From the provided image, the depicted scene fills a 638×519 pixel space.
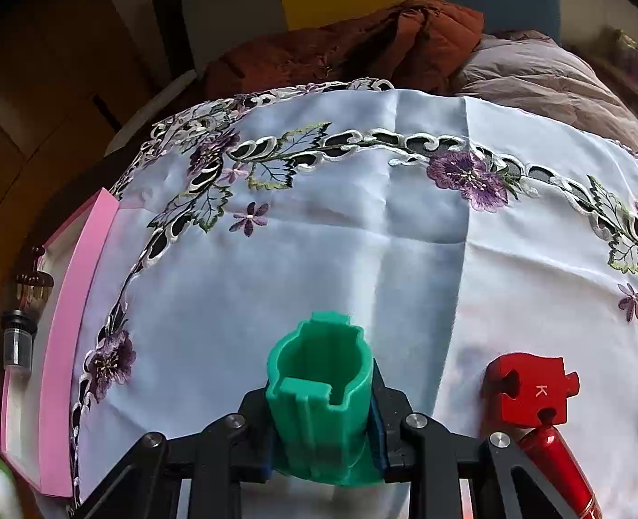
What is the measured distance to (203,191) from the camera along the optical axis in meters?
0.211

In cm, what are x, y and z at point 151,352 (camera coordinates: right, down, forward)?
(-10.1, 5.3, 14.0)

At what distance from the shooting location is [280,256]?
15.7 cm

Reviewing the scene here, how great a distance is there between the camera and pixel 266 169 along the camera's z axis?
0.205 m

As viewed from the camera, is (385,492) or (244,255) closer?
(385,492)

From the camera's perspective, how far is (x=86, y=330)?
170mm

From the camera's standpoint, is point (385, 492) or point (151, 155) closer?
point (385, 492)

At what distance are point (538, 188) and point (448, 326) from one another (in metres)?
0.129

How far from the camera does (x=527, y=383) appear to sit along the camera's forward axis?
0.273ft

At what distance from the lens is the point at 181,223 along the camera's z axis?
19.6 cm

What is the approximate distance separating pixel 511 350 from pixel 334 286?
0.094m

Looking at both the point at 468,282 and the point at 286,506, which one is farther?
the point at 468,282

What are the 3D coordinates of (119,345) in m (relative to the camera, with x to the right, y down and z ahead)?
(-0.137, 0.053, 0.148)

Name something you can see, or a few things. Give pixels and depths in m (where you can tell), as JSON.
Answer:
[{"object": "pink tray", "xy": [71, 340]}, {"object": "white embroidered cloth", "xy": [372, 249], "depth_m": 0.147}, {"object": "green plastic holder", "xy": [319, 386], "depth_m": 0.063}, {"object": "red cylinder", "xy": [558, 468]}]

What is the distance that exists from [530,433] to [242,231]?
0.190 m

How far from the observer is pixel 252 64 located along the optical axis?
1.616 ft

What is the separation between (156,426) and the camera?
114 millimetres

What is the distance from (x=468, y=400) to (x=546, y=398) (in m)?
0.037
